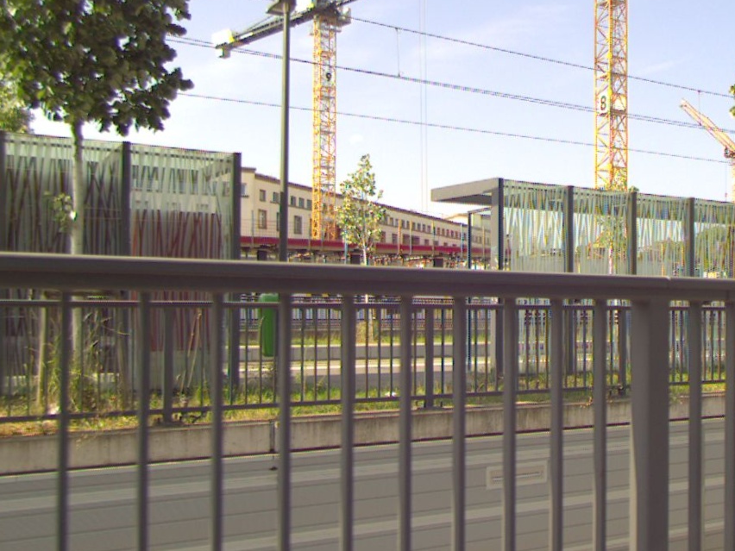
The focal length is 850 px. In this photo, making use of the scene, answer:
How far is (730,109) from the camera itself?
12.4 meters

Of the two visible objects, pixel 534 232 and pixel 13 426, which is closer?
pixel 13 426

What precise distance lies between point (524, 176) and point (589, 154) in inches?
1989

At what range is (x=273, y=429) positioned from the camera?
7424mm

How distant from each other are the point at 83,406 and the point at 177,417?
72 cm

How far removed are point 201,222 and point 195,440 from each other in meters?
3.36

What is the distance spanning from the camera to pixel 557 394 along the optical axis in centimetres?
858

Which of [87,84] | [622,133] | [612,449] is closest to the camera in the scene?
[87,84]

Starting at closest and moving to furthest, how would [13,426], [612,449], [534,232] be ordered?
[13,426], [612,449], [534,232]

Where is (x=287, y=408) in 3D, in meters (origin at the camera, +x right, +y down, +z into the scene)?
(-0.71, 1.16, 7.77)

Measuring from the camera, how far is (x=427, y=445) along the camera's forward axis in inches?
317

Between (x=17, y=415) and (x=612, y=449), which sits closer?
(x=17, y=415)

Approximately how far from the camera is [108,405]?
22.9 ft

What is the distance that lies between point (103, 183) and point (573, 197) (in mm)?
6335

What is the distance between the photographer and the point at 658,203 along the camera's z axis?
12.8 m

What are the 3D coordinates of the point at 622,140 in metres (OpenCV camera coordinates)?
(18.17, -9.20, 59.08)

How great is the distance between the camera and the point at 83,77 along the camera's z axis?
8.88 m

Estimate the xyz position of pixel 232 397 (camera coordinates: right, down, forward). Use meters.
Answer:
(-1.15, 1.03, 7.51)

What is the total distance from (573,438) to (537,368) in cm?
732

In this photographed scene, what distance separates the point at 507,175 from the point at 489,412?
424 cm

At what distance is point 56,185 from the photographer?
938 cm

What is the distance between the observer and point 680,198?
13.0 meters
